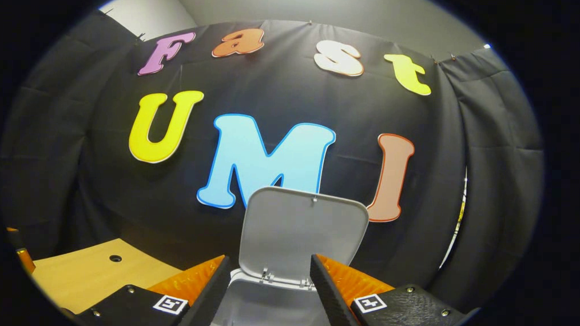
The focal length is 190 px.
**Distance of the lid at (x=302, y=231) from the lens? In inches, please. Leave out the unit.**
9.4

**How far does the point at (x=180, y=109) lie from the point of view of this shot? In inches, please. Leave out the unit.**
19.6

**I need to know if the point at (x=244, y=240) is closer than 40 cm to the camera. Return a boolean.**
true

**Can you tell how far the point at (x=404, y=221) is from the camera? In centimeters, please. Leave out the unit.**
48.8

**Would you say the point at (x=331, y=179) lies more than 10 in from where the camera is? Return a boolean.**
true

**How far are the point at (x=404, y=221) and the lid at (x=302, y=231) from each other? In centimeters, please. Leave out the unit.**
45.5

